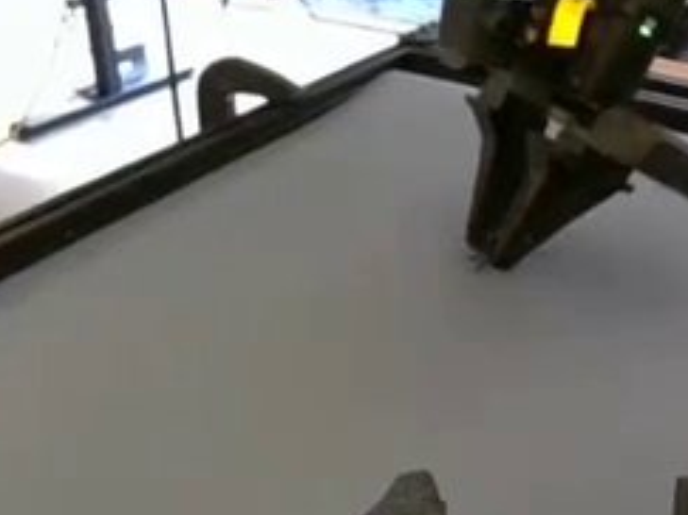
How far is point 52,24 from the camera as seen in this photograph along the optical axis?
12.216 ft

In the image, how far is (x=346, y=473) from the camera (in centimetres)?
34.7

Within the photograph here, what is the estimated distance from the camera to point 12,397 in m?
0.39

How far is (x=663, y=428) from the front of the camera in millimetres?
365

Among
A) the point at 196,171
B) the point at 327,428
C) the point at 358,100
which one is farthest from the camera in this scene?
the point at 358,100

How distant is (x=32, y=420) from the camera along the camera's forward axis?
379mm

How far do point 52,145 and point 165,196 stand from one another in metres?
2.37

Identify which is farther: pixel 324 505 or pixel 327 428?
pixel 327 428

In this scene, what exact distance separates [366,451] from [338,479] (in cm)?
2.0

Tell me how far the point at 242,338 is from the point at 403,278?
94 millimetres

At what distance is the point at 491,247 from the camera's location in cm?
48.7

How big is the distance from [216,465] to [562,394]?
149mm

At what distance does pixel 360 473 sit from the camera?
13.63 inches

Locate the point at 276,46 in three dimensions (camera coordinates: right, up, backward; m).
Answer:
(-0.232, 0.752, -3.473)

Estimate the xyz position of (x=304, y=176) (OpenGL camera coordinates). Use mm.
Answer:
(-23, 49, -585)

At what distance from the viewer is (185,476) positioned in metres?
0.35

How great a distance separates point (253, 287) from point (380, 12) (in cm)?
325.0

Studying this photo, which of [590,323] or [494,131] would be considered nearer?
[590,323]

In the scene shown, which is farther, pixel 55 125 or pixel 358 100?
pixel 55 125

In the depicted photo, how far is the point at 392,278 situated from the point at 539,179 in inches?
3.55

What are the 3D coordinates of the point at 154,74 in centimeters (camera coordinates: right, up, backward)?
(-61.2, 59.1, -320.0)

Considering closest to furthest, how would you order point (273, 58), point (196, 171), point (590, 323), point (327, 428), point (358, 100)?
point (327, 428) → point (590, 323) → point (196, 171) → point (358, 100) → point (273, 58)

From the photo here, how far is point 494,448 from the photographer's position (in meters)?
0.36
